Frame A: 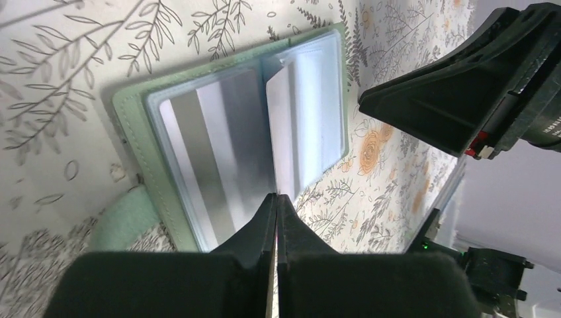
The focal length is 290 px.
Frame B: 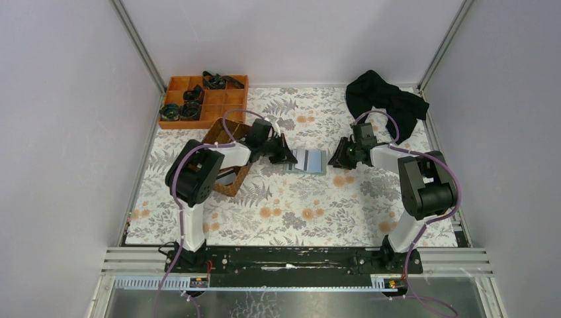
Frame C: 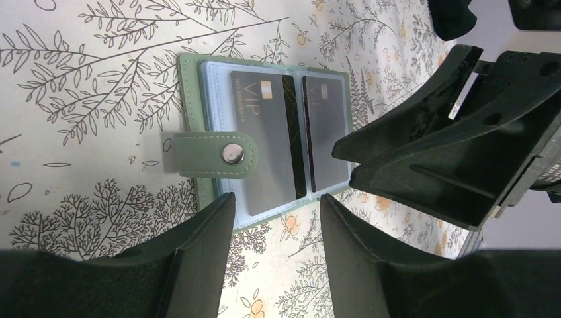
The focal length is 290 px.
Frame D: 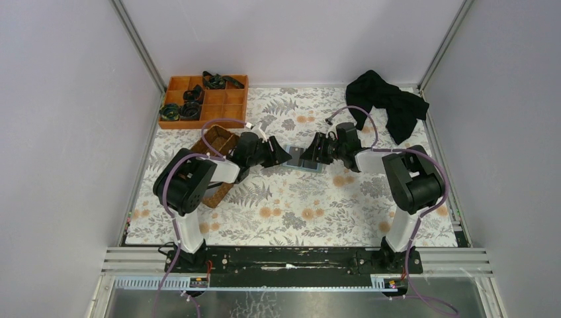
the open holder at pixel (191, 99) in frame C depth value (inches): 6.0
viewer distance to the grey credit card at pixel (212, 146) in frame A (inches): 5.4
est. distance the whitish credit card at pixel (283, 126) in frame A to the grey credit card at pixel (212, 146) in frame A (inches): 1.5
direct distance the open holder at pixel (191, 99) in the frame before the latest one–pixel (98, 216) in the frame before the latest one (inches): 2.8
